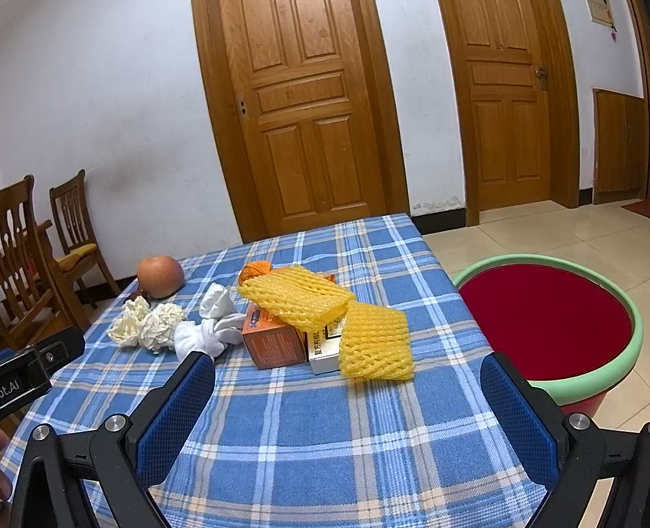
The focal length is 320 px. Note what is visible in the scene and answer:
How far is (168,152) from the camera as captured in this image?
5.023 feet

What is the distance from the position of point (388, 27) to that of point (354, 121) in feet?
1.96

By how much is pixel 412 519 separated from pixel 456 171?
5.850 feet

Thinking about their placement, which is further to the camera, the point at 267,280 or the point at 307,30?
the point at 307,30

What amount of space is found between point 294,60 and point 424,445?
74.68 inches

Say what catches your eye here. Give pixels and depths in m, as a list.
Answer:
- apple (160, 276): 0.429 m
- white sock (204, 335): 0.273 m
- orange box (276, 341): 0.258 m
- white box (324, 348): 0.254 m
- bin (608, 374): 0.164 m
- table (306, 451): 0.187 m

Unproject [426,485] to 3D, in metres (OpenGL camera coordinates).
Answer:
(0.056, -0.130, -0.144)

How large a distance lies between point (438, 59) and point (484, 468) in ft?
5.84

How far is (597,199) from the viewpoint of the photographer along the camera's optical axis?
167.5cm

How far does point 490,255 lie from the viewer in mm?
1419

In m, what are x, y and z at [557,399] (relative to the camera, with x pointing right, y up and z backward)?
(0.175, -0.105, -0.177)

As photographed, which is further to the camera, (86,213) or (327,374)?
(86,213)

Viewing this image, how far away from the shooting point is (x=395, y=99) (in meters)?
1.45

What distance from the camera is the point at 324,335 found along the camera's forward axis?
26.9cm

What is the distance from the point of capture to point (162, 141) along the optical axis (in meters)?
1.50

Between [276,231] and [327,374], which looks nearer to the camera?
[327,374]

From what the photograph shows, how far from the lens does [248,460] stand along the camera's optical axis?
0.610ft

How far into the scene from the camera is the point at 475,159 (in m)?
1.59
